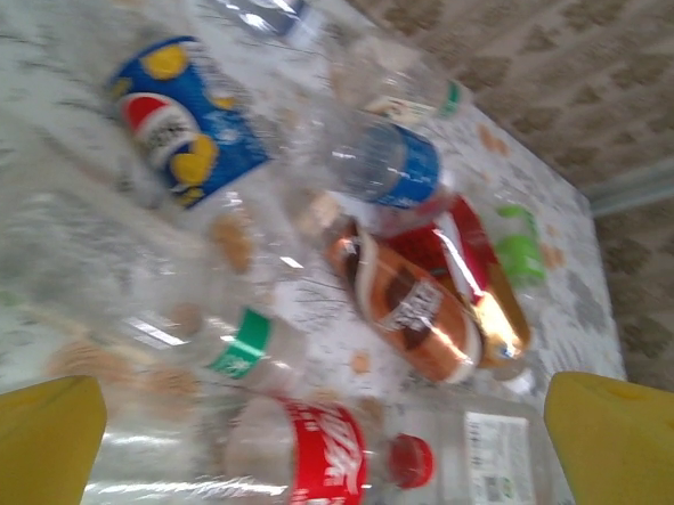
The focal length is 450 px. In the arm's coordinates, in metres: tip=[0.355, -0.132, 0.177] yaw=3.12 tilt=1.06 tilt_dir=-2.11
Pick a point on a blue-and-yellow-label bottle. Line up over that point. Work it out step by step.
Blue-and-yellow-label bottle: pixel (185, 116)
Where the gripper would land: (96, 412)
Error right in the image ≈ 0.003 m
Error up in the image ≈ 0.136 m
Image right, in the arm's axes = (cos(yaw), sin(yaw)) = (cos(3.12), sin(3.12)) = (-1.000, 0.022)
Image up, in the arm's axes = (-sin(yaw), cos(yaw)) = (-0.022, -1.000)
Move = error right × image right + error up × image up = 0.003 × (-1.000, 0.022) + 0.136 × (-0.022, -1.000) = (-0.006, -0.136) m
Goal = tip + move = (0.355, -0.132) + (-0.006, -0.136) = (0.349, -0.268) m
Distance to move = √((-0.006)² + (-0.136)²) = 0.136 m
Lined up before moving (within 0.02 m)? 0.136 ≥ 0.02, so no
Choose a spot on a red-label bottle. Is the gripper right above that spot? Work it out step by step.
Red-label bottle: pixel (323, 464)
Where the gripper would land: (96, 412)
Error right in the image ≈ 0.087 m
Error up in the image ≈ -0.023 m
Image right, in the arm's axes = (cos(yaw), sin(yaw)) = (cos(3.12), sin(3.12)) = (-1.000, 0.022)
Image up, in the arm's axes = (-sin(yaw), cos(yaw)) = (-0.022, -1.000)
Move = error right × image right + error up × image up = 0.087 × (-1.000, 0.022) + (-0.023) × (-0.022, -1.000) = (-0.086, 0.025) m
Goal = tip + move = (0.355, -0.132) + (-0.086, 0.025) = (0.269, -0.107) m
Distance to move = √((-0.086)² + 0.025²) = 0.090 m
Lined up (within 0.02 m)? 0.090 ≥ 0.02, so no
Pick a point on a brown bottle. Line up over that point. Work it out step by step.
Brown bottle: pixel (409, 307)
Where the gripper would land: (96, 412)
Error right in the image ≈ 0.174 m
Error up in the image ≈ 0.066 m
Image right, in the arm's axes = (cos(yaw), sin(yaw)) = (cos(3.12), sin(3.12)) = (-1.000, 0.022)
Image up, in the arm's axes = (-sin(yaw), cos(yaw)) = (-0.022, -1.000)
Move = error right × image right + error up × image up = 0.174 × (-1.000, 0.022) + 0.066 × (-0.022, -1.000) = (-0.175, -0.062) m
Goal = tip + move = (0.355, -0.132) + (-0.175, -0.062) = (0.180, -0.194) m
Distance to move = √((-0.175)² + (-0.062)²) = 0.186 m
Lined up before moving (within 0.02 m)? 0.186 ≥ 0.02, so no
